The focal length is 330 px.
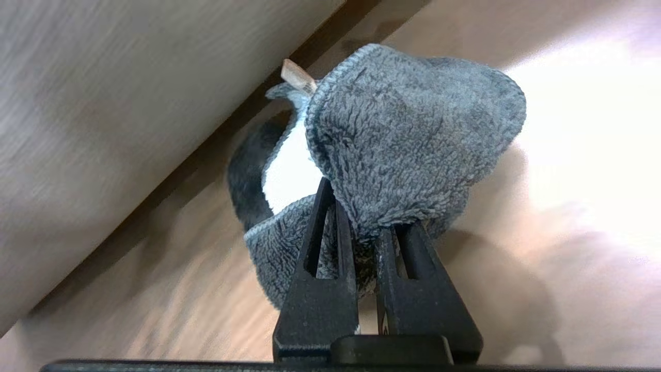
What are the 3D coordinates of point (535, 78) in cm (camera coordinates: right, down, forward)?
(7.3, -3.8, 11.8)

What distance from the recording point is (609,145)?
107mm

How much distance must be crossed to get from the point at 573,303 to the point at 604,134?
0.191 feet

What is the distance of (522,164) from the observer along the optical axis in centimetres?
12.3

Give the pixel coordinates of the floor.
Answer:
(568, 155)

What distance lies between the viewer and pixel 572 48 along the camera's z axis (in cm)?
11.2

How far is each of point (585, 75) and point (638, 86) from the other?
1.4 cm

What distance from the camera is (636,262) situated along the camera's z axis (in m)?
0.109

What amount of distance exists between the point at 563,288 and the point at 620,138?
5.3 centimetres

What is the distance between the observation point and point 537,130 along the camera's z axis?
11.8 cm

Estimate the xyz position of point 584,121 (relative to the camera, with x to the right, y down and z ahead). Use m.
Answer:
(0.085, -0.022, 0.110)

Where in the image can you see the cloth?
(408, 139)

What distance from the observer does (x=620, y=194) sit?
0.107 m

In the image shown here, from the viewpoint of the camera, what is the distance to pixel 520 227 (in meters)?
0.121

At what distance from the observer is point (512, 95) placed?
0.321 ft
